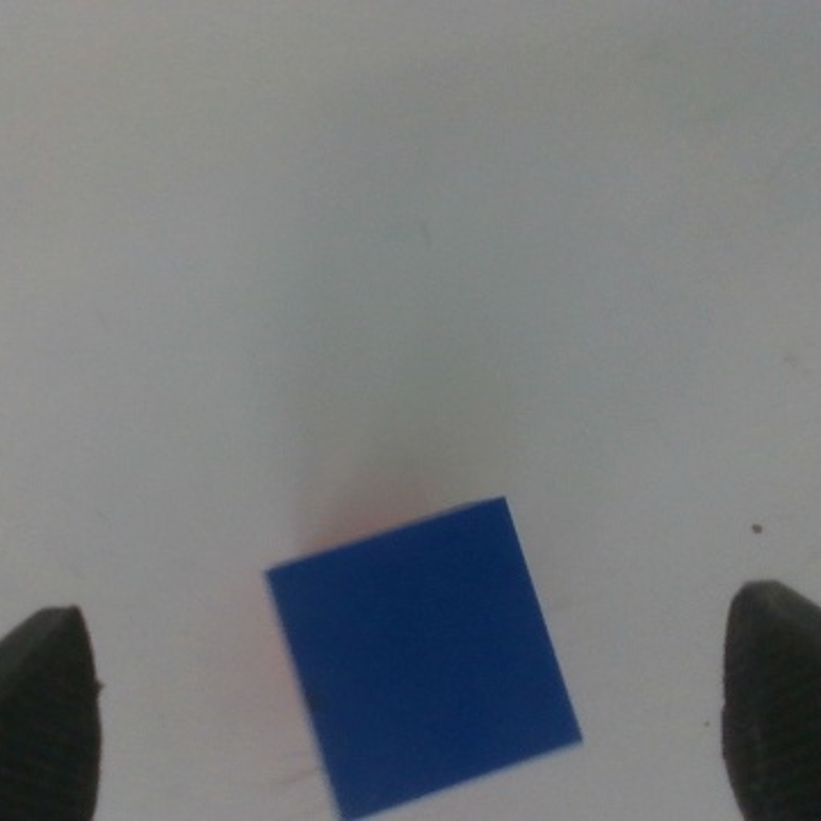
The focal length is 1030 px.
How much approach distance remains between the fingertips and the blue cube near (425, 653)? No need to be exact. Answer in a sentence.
The remaining forward travel before the fingers are even with the blue cube near (425, 653) is 10 cm.

